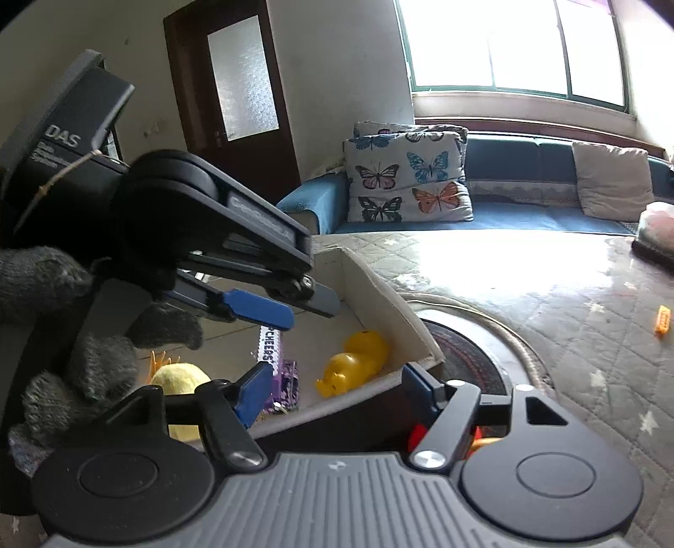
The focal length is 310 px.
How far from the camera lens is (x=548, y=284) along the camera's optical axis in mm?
328

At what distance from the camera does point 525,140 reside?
4.489 feet

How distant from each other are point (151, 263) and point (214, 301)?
7.2 cm

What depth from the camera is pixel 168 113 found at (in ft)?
6.087

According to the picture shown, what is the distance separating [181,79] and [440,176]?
6.437 feet

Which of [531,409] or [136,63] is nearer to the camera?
[531,409]

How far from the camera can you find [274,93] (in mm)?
1687

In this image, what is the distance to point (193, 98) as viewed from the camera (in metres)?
1.865

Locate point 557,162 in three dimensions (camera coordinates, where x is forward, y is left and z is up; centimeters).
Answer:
(133.9, -125.0, 73.8)

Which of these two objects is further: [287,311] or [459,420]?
[287,311]

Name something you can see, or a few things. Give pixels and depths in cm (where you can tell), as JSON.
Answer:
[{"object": "box", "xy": [372, 303], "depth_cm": 27.7}, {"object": "grey knitted glove", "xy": [50, 274]}]

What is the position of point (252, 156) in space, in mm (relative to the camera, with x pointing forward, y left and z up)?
(2125, 622, 1009)

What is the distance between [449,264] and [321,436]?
0.310 m

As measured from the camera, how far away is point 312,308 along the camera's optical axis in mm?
181

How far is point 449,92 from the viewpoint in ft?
6.178

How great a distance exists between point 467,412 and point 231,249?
103mm

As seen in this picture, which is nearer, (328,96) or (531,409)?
(531,409)

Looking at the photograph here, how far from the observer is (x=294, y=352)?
0.301m
